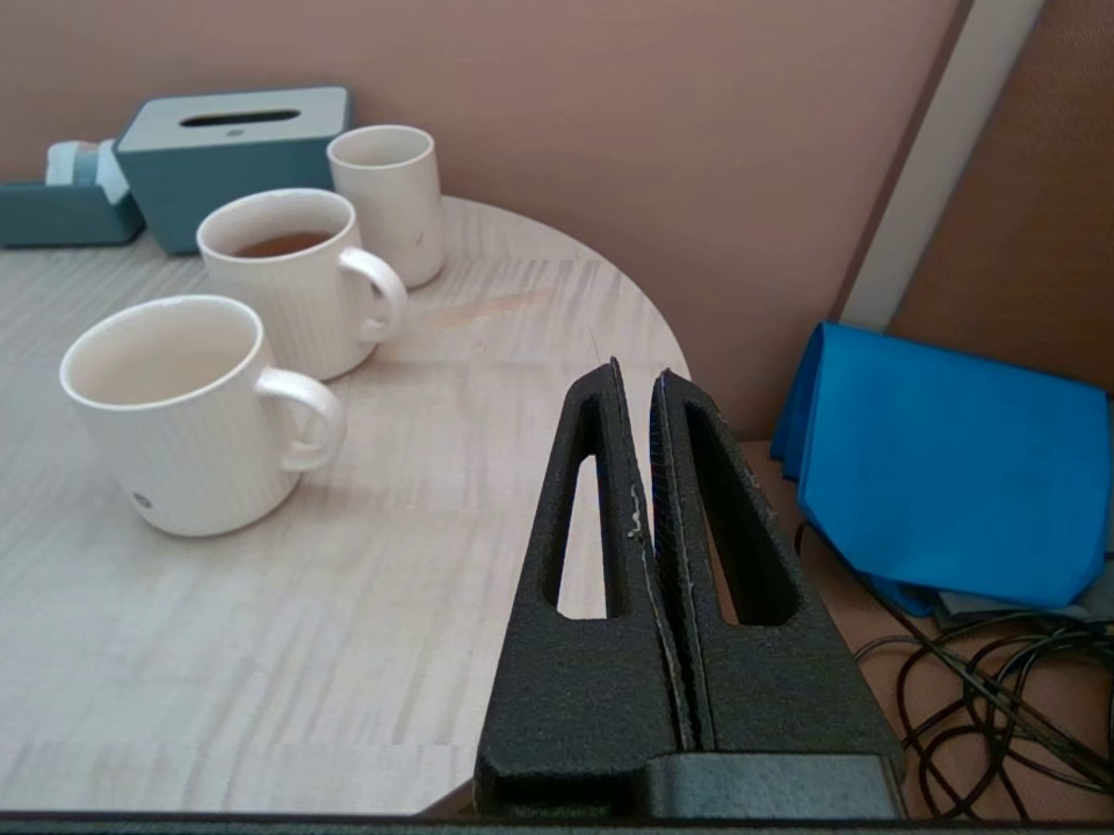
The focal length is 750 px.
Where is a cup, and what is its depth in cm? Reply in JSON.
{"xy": [188, 418], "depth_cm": 34.3}
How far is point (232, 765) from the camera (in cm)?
30.9
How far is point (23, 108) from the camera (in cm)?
67.2
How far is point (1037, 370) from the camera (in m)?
0.793
